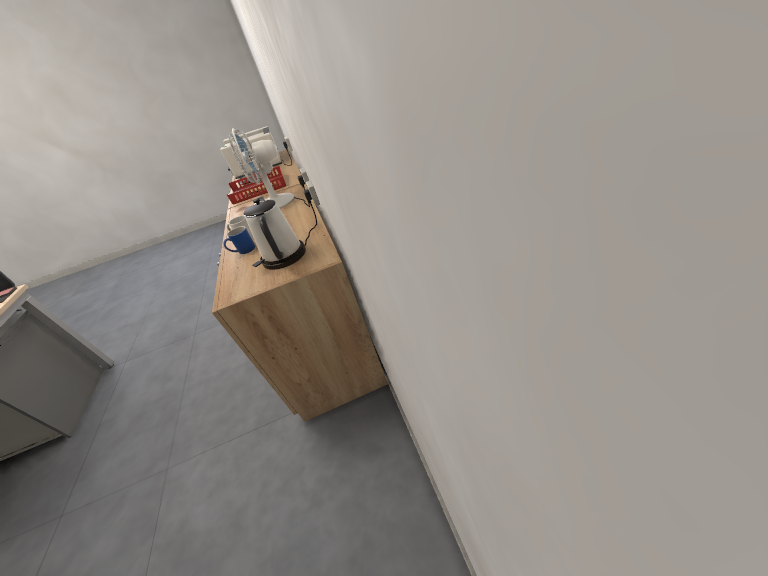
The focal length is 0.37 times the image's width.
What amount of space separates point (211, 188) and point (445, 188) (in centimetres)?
432.3

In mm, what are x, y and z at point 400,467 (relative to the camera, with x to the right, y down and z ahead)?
(70, 757, 1316)

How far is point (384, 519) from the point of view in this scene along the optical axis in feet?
3.904

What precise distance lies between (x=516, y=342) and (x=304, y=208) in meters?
1.597

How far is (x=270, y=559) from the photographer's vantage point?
3.849 feet

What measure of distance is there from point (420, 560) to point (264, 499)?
2.266 ft

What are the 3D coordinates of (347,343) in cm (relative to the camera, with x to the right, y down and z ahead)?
(-16.0, 24.4, 137.1)

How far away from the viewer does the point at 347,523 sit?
120.6 cm

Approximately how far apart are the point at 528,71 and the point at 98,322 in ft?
12.185

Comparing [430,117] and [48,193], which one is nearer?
[430,117]

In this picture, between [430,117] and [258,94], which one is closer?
[430,117]

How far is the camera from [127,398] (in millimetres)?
1970

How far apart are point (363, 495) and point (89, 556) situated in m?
1.199

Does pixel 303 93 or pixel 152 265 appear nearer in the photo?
pixel 303 93

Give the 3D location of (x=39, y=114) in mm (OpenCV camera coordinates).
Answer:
(-3226, -1625, 2923)

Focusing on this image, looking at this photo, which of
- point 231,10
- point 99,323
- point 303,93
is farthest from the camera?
point 231,10

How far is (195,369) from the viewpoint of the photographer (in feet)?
6.672

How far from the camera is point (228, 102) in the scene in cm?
333.8

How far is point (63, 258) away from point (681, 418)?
521.0cm

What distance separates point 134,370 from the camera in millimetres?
2158

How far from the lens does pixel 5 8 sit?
2531 millimetres

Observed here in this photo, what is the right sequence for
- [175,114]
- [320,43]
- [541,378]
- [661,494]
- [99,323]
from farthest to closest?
[175,114] → [99,323] → [320,43] → [541,378] → [661,494]

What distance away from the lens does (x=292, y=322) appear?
1.208m
